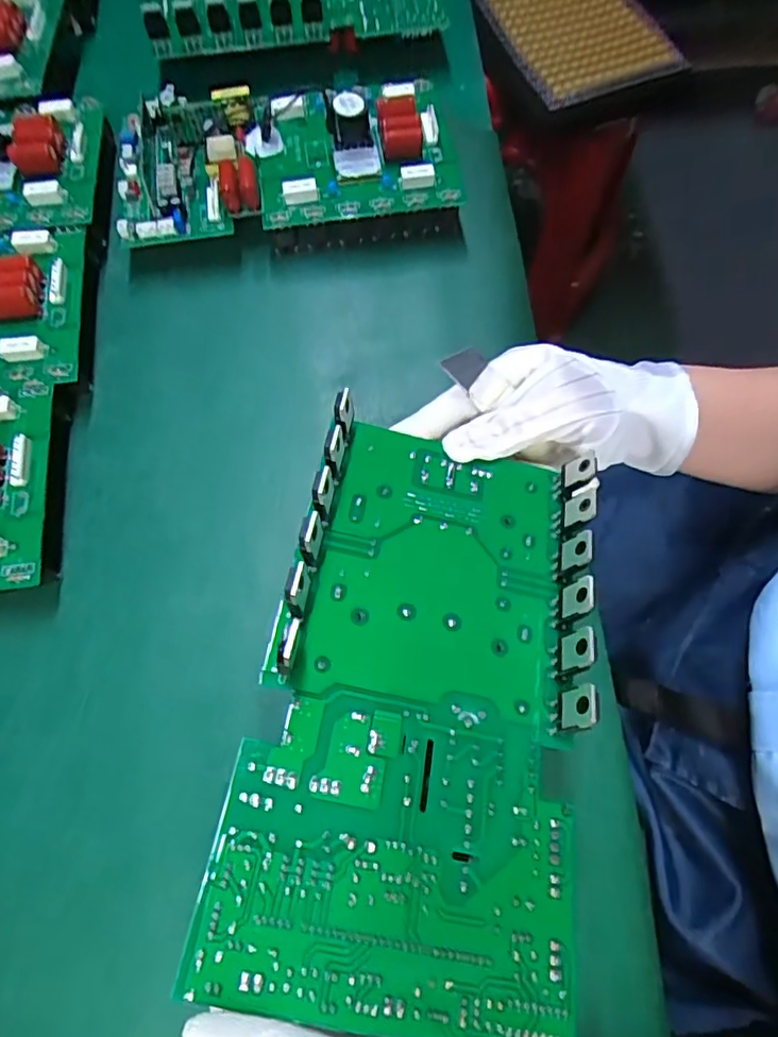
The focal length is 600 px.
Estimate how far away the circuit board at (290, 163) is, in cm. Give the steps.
Endpoints: (115, 173), (448, 134)
Actual span ≈ 23.2 cm
Span in the image = sqrt((448 - 115)^2 + (173 - 134)^2) = 335 px
Depth = focal length * actual span / span in the image = 600 * 23.2 / 335 = 41.6 cm
